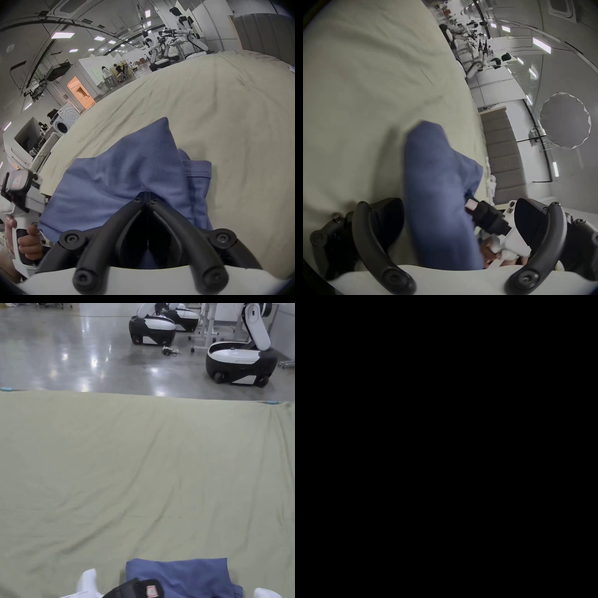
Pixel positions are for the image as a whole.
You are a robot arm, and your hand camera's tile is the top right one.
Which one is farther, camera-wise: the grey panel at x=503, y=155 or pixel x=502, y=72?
pixel x=502, y=72
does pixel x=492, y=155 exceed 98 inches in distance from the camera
Nope.
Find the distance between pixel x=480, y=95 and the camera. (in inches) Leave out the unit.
119.1
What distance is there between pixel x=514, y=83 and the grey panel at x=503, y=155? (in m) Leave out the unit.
3.014
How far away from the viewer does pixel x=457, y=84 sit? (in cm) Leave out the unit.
51.3
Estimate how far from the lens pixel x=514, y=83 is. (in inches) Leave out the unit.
103.9
